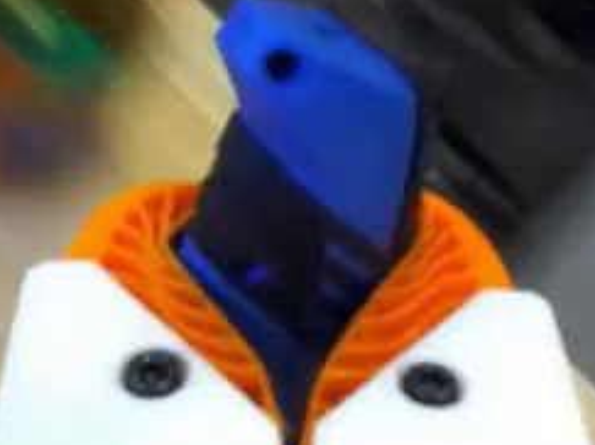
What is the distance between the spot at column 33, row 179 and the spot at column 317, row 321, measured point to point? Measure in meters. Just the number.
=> 0.378
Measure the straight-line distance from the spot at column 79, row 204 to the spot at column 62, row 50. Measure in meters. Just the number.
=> 0.093
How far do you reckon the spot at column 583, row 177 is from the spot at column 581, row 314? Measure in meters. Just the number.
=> 0.237
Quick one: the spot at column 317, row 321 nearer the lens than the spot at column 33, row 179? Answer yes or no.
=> yes
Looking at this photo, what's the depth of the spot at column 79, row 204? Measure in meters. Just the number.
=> 0.507
